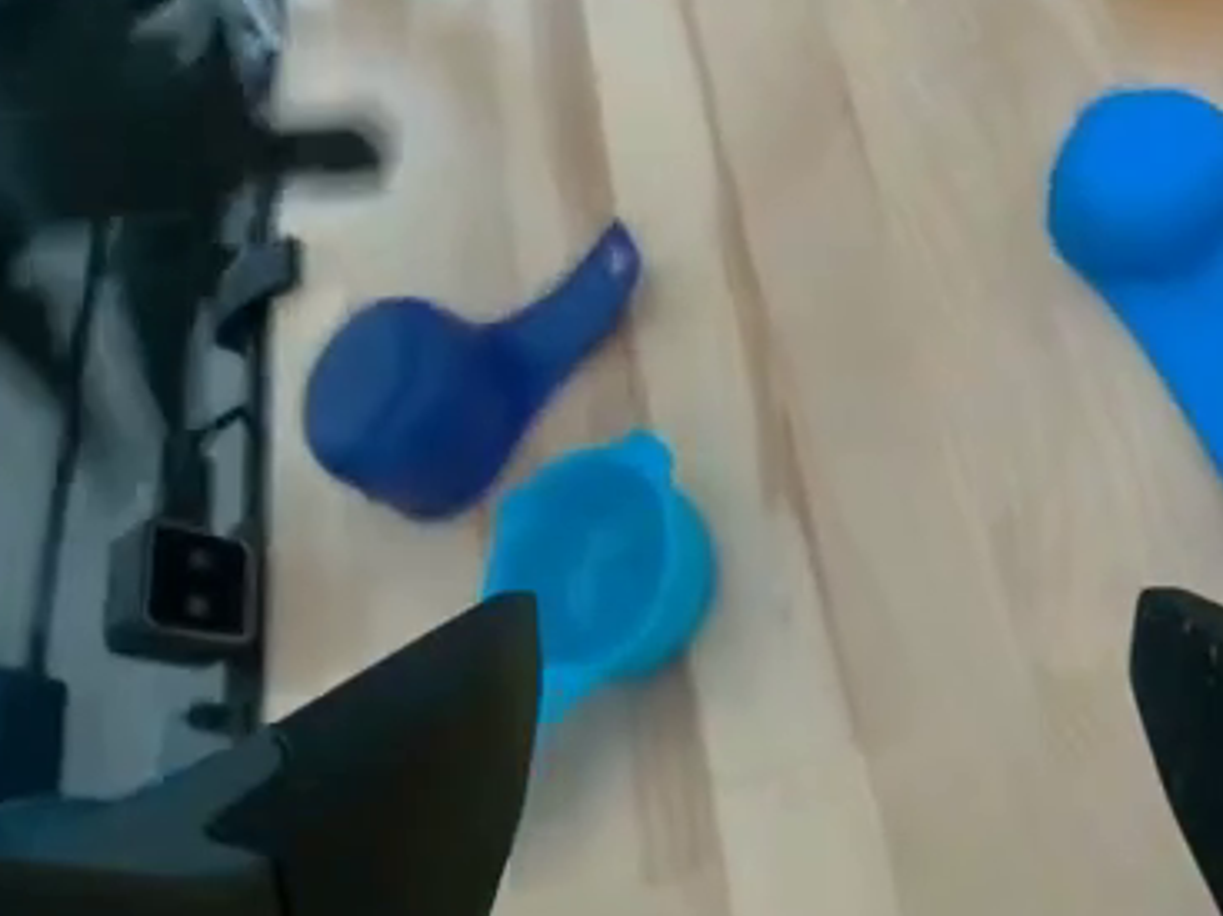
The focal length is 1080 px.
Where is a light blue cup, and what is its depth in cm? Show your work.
Position in the image: (601, 544)
Edge pixels: (546, 464), (646, 672)
Size in the image = √((646 - 546)² + (672 - 464)²) = 231 px
True size ≈ 6.8 cm
Distance = focal length × true size / size in the image = 1080 × 6.8 / 231 = 31.8 cm
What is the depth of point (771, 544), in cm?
31.3
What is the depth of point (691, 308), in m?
0.36
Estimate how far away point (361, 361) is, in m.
0.36
